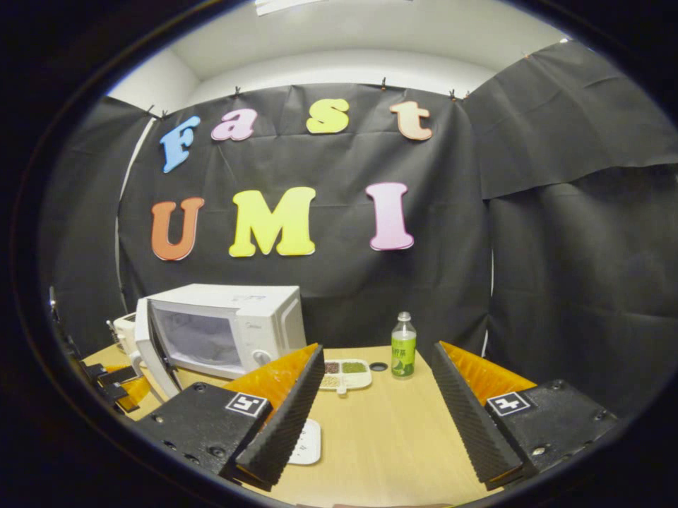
Input: How far is the point at (250, 109) from where the picture was taken? Answer in a sentence.
Output: In camera coordinates, the point at (250, 109) has a depth of 84.3cm.
Input: For this image, determine the depth of the point at (377, 317). Answer in a sentence.
Output: The distance between the lens and the point at (377, 317) is 84.4cm.
Input: Say the depth of the point at (508, 110). Answer in a sentence.
Output: Looking through the camera, the point at (508, 110) is about 54.5cm away.
Input: If I'm looking through this camera, how far away is the point at (490, 353)? Answer in a sentence.
Output: The point at (490, 353) has a depth from the camera of 76.8cm.
Input: distance from the point at (490, 353) to the point at (179, 305)? Answer in a sentence.
Output: The estimated distance from the point at (179, 305) to the point at (490, 353) is 119.4cm.
Input: Distance between the point at (397, 237) and the point at (377, 317) please
Answer in a sentence.
Output: The segment joining the point at (397, 237) and the point at (377, 317) has a length of 36.3cm.
Input: The point at (215, 300) — depth? Answer in a sentence.
Output: The camera is separated from the point at (215, 300) by 50.8cm.
Input: How far from the camera would you say the point at (397, 237) is? Answer in a sentence.
Output: From the lens, the point at (397, 237) is about 84.0cm away.
